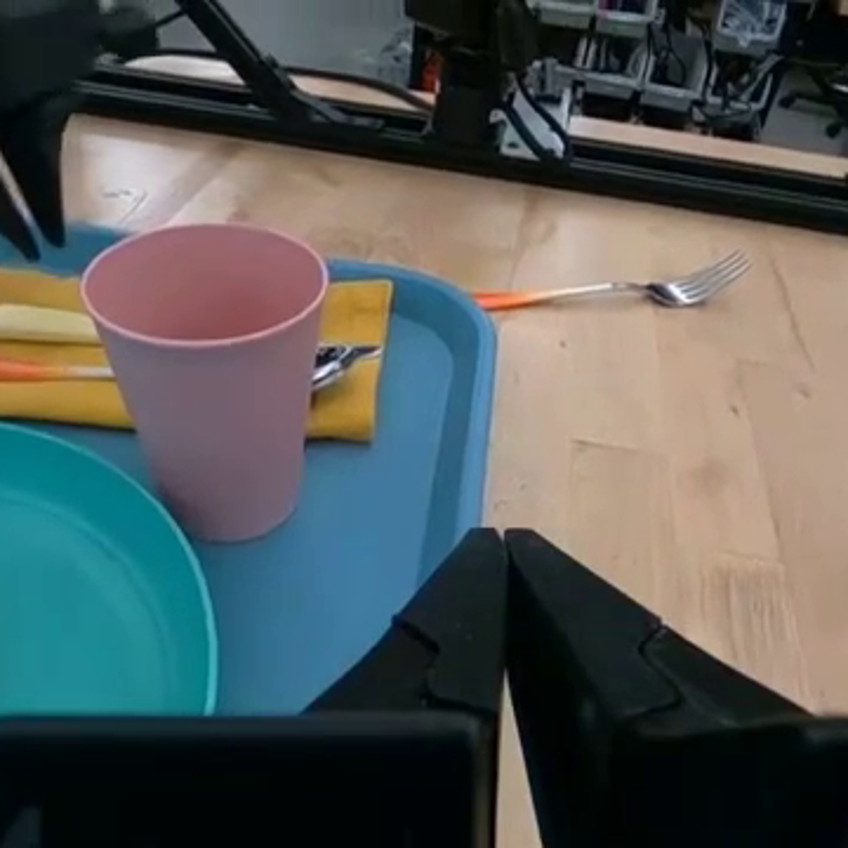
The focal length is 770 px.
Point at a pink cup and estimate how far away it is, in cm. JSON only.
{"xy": [208, 290], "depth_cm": 30.0}
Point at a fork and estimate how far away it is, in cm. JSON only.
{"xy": [689, 290], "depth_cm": 50.4}
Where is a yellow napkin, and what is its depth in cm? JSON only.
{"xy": [76, 401], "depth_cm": 36.2}
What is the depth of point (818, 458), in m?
0.394
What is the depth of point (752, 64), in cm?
205.8
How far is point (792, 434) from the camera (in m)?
0.408
